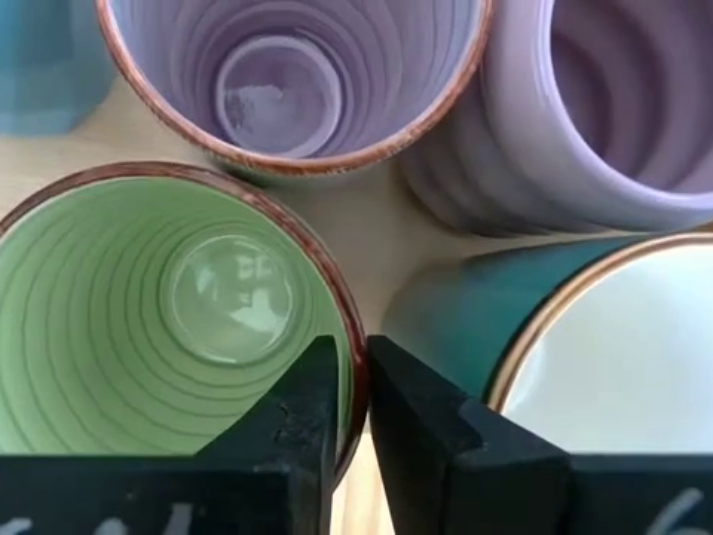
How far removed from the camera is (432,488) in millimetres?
69

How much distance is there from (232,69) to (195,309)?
10.0 cm

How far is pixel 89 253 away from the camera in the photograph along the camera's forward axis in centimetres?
11.9

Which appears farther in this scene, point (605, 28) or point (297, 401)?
point (605, 28)

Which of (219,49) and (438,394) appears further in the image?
(219,49)

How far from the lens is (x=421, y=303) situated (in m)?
0.186

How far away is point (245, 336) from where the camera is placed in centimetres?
16.4

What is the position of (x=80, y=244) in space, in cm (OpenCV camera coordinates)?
(-6.9, -0.6, 11.4)

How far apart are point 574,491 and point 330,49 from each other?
0.610 ft

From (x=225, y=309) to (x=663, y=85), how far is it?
0.159 metres

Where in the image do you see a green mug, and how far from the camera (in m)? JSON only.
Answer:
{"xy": [152, 327], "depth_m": 0.148}

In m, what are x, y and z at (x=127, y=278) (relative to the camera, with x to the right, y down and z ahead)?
(-0.068, 0.003, 0.137)

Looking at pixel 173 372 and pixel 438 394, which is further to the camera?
pixel 173 372

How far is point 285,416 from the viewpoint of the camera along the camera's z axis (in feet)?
0.217

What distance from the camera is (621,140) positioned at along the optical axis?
0.176 metres

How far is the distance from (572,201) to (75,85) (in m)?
0.161

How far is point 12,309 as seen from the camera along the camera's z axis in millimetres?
103

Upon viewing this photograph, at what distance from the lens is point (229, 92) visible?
0.630 ft
